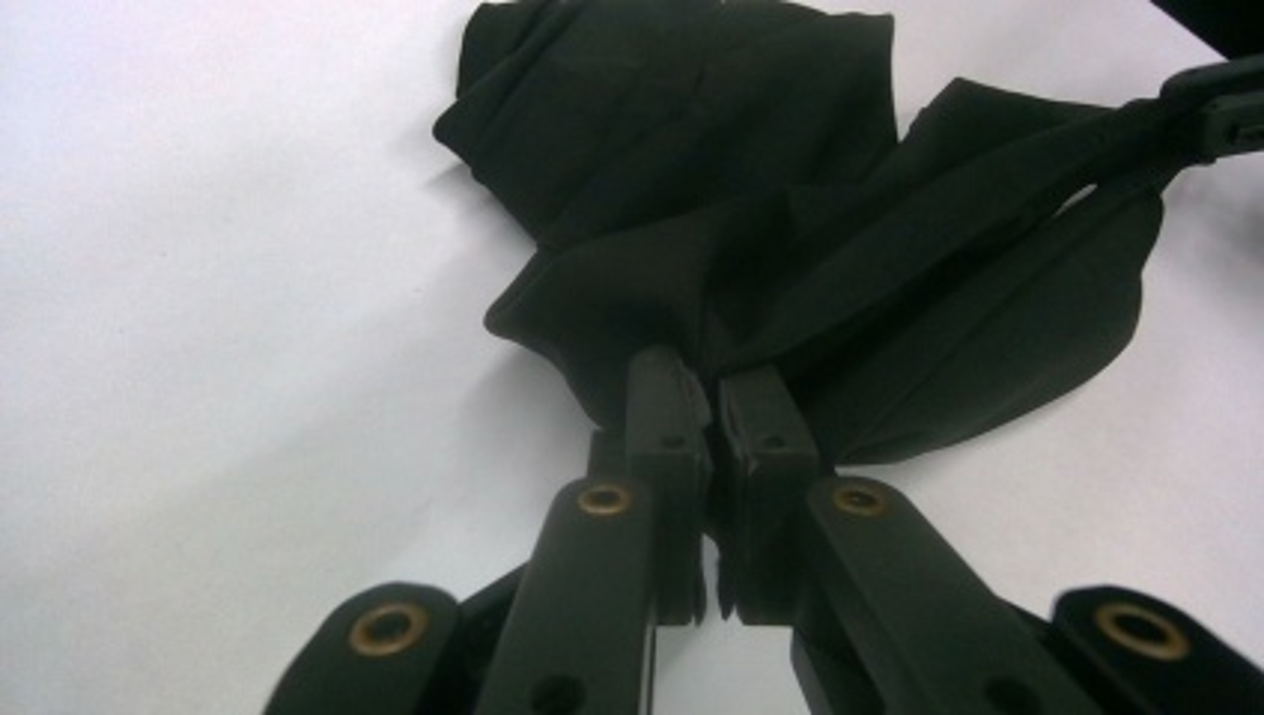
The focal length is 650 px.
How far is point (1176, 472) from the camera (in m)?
0.219
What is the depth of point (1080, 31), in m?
0.353
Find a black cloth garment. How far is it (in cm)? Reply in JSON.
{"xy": [699, 135], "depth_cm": 16.8}
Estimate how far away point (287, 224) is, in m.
0.163
